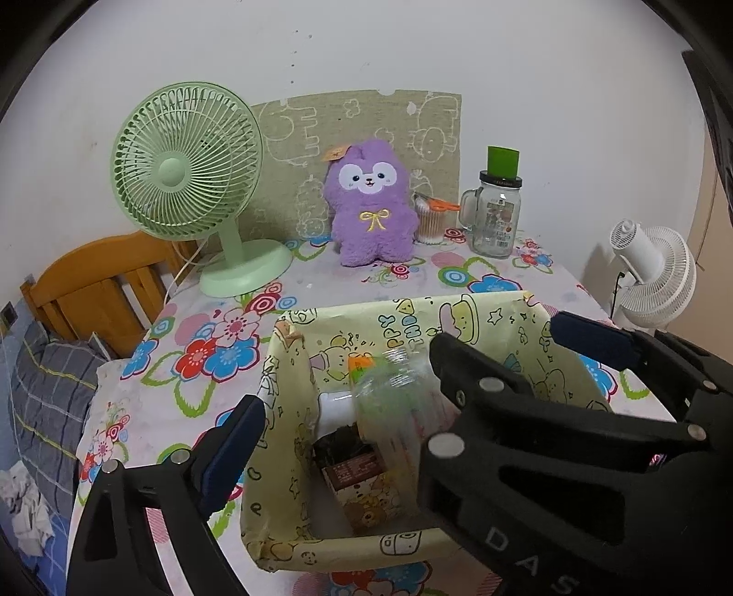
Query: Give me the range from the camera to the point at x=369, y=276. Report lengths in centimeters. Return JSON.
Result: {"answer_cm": 40.8}
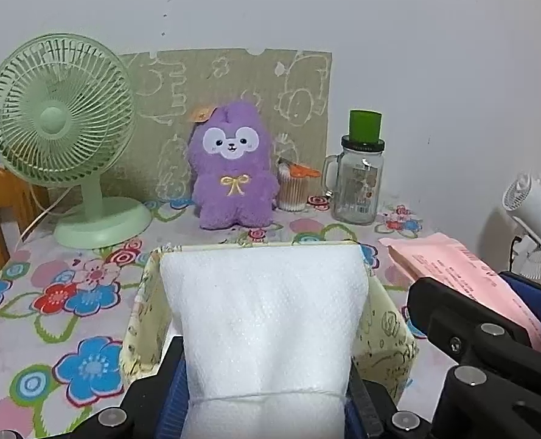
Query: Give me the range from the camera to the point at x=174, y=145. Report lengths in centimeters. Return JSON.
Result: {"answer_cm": 66.5}
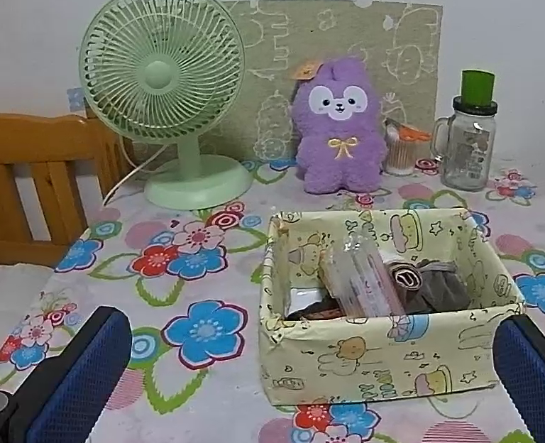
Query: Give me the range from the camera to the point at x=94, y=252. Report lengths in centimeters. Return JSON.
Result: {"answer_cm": 53.8}
